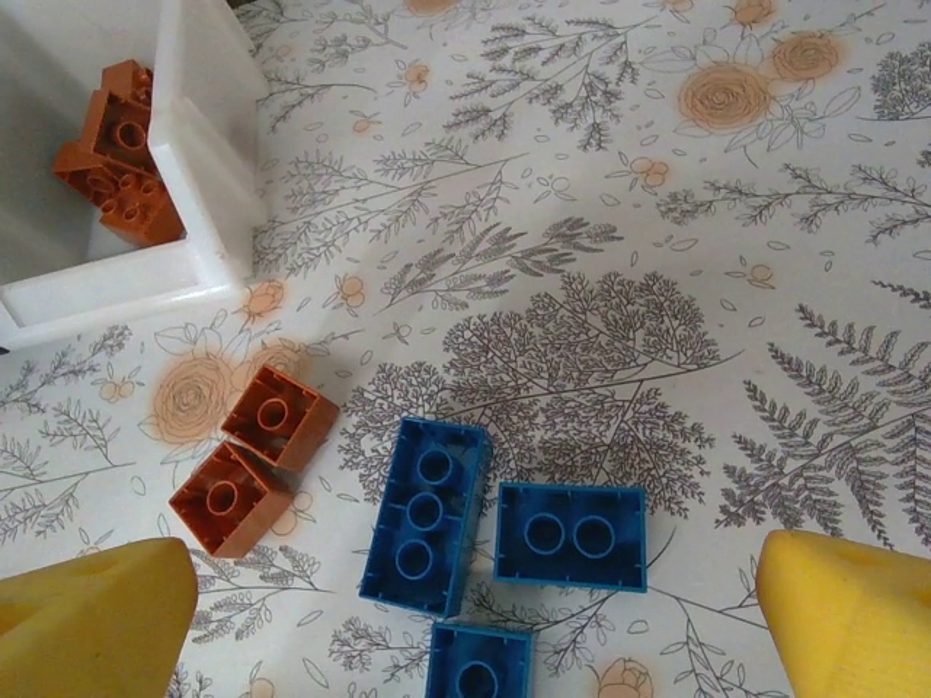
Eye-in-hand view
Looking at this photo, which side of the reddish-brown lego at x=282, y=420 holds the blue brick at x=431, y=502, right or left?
right
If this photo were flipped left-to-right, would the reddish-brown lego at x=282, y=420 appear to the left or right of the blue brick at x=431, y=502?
right
